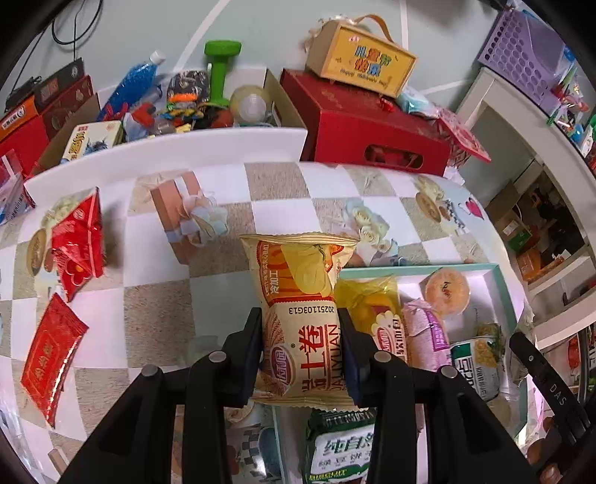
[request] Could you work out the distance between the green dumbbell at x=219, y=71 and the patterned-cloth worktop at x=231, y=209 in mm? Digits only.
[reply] 357
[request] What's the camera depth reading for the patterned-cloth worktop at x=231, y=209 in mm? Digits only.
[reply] 202
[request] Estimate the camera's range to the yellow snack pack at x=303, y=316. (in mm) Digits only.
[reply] 92
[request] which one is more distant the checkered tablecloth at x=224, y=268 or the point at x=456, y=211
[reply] point at x=456, y=211
